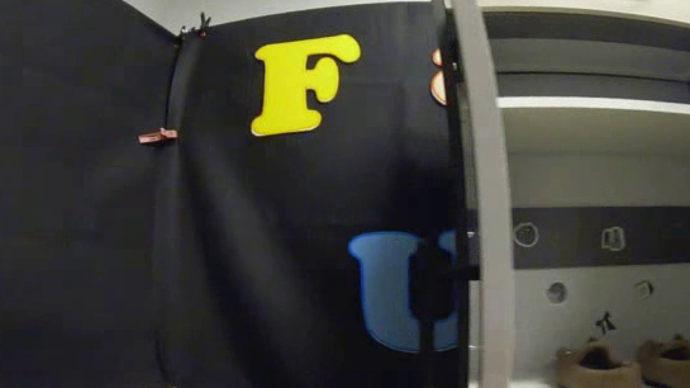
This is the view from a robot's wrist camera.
the spot at pixel <363, 323> depth	90.1 cm.
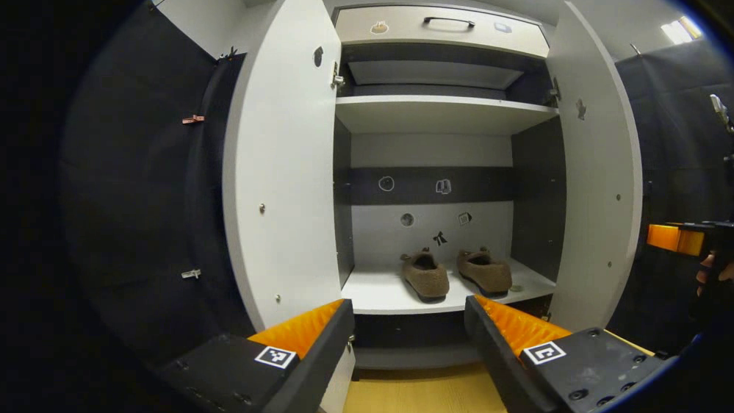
the spot at pixel <490, 51> depth	35.9 cm.
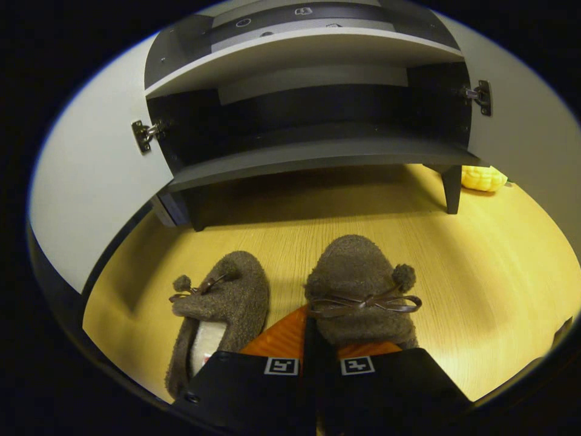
the spot at pixel <201, 320> depth	13.0 cm.
